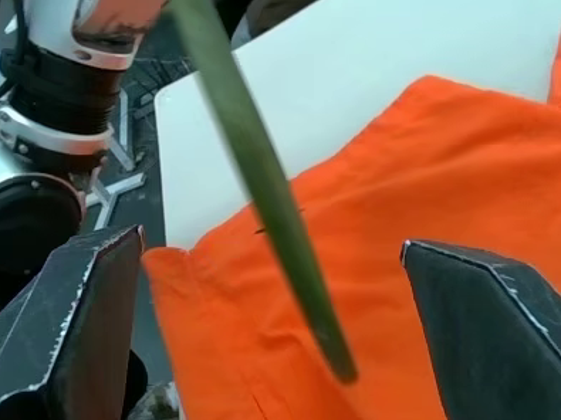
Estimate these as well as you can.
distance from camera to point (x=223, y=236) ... 39 cm
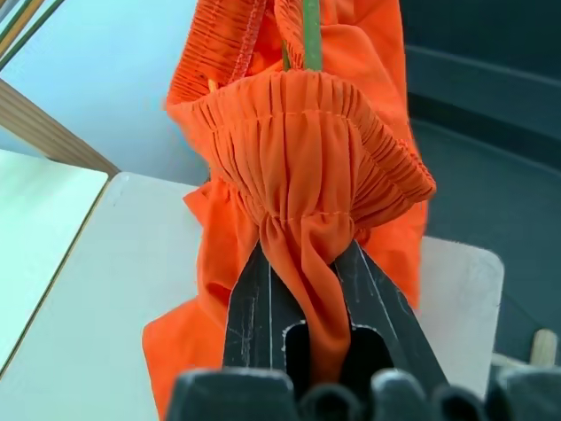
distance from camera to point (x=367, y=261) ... 7 cm
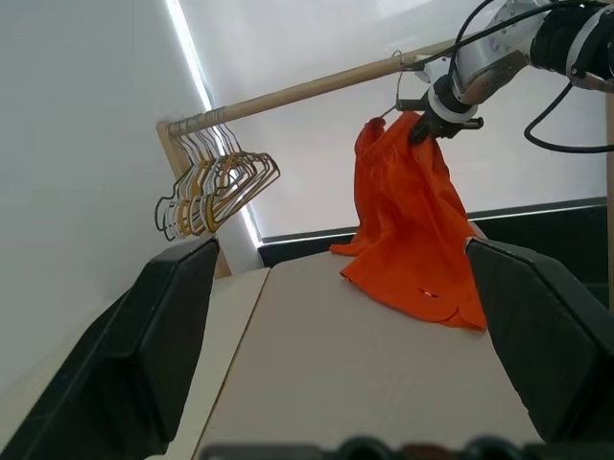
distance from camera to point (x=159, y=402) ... 7 cm
